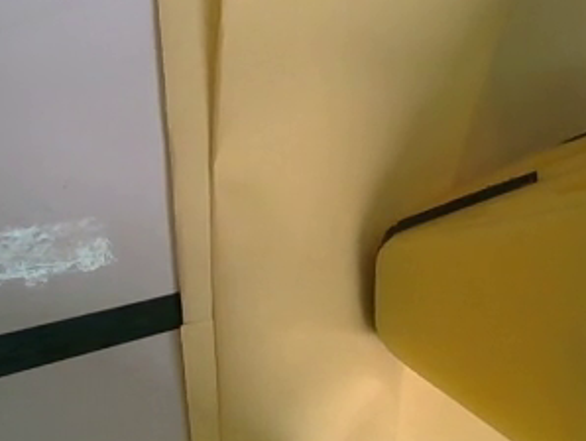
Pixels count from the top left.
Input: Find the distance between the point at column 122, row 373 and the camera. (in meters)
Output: About 0.083 meters
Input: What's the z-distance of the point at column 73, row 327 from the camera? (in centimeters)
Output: About 8.0 centimeters
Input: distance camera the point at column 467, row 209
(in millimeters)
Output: About 100 millimeters
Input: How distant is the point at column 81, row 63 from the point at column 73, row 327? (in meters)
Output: About 0.027 meters
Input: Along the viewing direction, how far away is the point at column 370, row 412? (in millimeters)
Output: About 106 millimeters
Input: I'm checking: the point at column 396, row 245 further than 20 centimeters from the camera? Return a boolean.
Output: False
